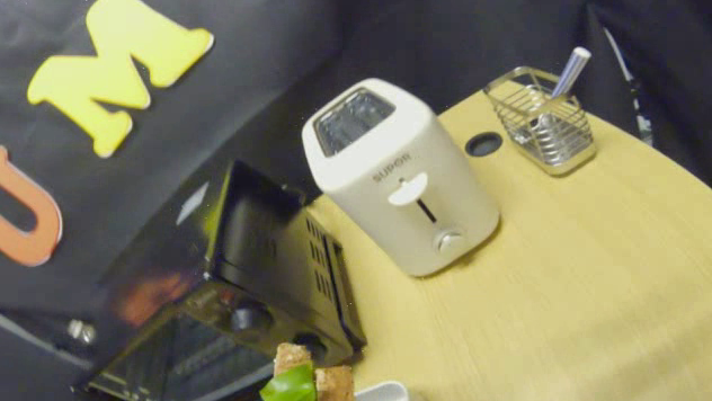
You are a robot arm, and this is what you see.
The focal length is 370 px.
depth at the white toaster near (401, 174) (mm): 324
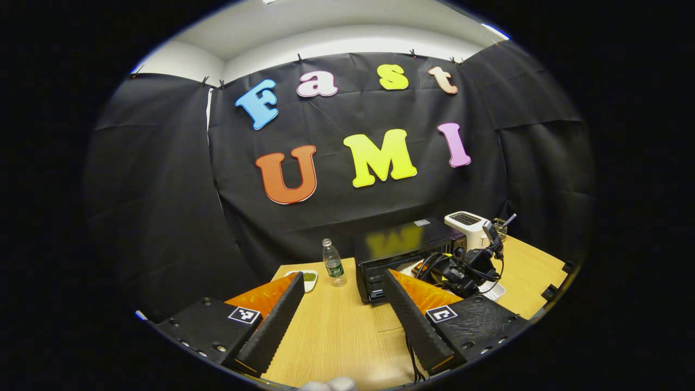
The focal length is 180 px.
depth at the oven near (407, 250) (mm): 416
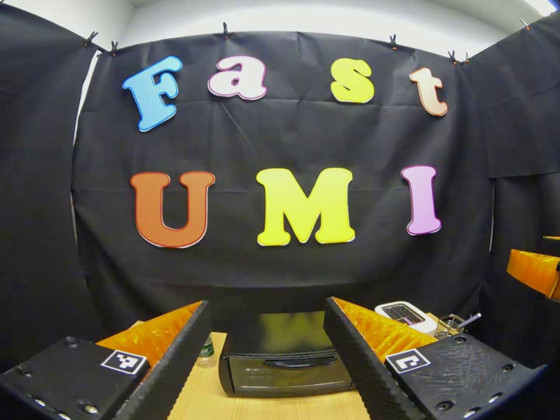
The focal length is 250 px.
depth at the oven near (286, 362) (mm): 380
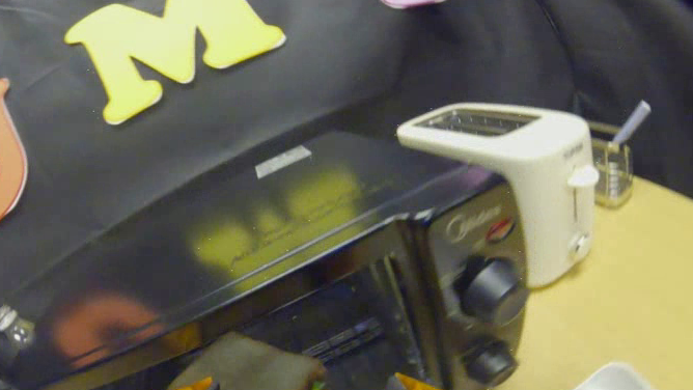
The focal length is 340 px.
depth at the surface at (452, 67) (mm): 642
